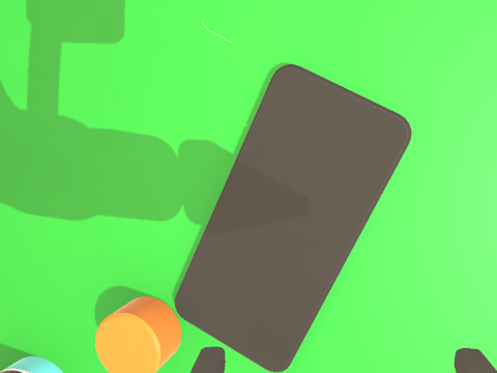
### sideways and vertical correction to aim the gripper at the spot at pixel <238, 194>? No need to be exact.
It needs 42 mm to the left and 6 mm up.

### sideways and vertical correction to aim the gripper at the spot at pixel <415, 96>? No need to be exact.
It needs 43 mm to the right and 56 mm up.

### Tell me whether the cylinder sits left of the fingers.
yes

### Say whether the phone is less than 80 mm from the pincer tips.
no

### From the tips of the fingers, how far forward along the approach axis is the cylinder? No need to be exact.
The cylinder is 103 mm ahead.

